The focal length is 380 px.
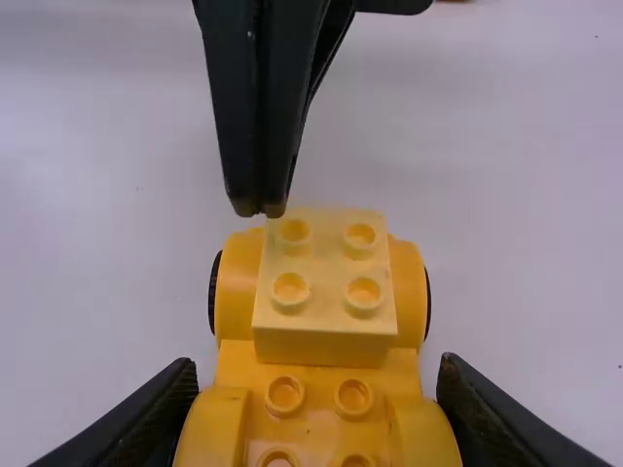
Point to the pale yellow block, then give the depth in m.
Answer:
(327, 335), 0.083 m

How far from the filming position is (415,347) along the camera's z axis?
0.099 m

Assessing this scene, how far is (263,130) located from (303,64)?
1.3cm

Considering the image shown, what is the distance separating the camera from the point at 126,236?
0.147m

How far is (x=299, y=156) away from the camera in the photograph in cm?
18.2

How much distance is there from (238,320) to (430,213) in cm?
9.7

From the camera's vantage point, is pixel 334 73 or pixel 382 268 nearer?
pixel 382 268

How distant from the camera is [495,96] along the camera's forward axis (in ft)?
0.742

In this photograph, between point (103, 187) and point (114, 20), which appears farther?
point (114, 20)

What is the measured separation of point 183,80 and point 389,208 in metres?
0.152

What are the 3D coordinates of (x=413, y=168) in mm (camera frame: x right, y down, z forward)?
(47, -32, 179)

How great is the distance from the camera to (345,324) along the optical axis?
83 mm

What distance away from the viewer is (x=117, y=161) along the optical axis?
0.176 m

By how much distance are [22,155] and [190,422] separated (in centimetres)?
16.9

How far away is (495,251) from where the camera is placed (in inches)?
5.80

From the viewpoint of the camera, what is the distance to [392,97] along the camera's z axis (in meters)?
0.221

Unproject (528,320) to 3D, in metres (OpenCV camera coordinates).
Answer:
(0.073, 0.028, 0.128)

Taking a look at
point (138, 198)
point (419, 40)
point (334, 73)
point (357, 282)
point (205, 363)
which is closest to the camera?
point (357, 282)
